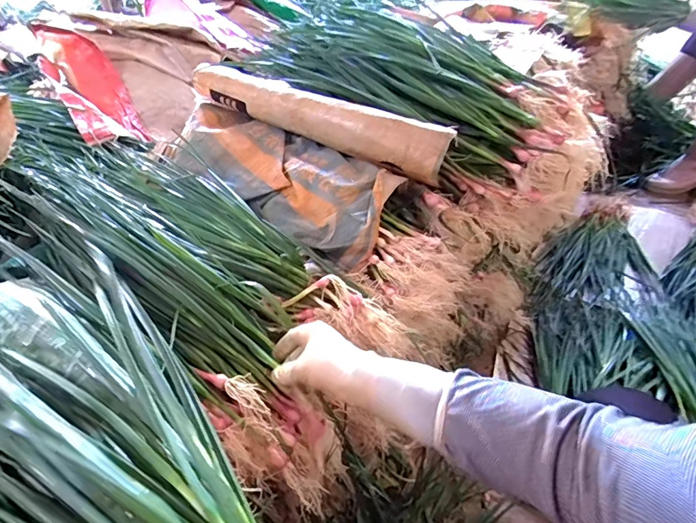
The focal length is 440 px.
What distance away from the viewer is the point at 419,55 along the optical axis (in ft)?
2.374

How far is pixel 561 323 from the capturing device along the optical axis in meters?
1.152

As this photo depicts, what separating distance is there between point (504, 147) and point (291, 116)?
337 mm

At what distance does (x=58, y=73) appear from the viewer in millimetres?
1054

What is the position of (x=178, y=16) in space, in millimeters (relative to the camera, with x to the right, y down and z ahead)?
(-475, -687, 1162)

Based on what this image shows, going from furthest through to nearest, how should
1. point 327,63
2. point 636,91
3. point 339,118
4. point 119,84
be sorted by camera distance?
point 636,91
point 119,84
point 327,63
point 339,118

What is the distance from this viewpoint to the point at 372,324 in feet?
1.790

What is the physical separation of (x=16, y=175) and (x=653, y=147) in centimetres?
211.7

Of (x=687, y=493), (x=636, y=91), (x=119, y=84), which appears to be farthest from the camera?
(x=636, y=91)

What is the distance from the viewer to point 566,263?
4.262ft

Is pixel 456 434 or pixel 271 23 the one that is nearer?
pixel 456 434

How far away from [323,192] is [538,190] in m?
0.337

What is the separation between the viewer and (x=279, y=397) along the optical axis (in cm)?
50.9

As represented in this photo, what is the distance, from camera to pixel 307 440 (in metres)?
0.507

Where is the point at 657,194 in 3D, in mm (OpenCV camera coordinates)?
(1176, -259, 1777)

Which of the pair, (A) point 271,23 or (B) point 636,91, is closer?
(A) point 271,23

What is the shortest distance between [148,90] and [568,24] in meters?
1.140

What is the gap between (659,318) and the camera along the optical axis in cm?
108.4

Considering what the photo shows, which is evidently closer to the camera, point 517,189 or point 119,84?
point 517,189

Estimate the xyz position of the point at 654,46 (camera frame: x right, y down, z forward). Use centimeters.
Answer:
(148.0, -105.1, 223.1)

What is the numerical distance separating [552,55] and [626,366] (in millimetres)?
730

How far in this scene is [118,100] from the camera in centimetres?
92.8

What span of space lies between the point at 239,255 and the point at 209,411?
21.2 cm
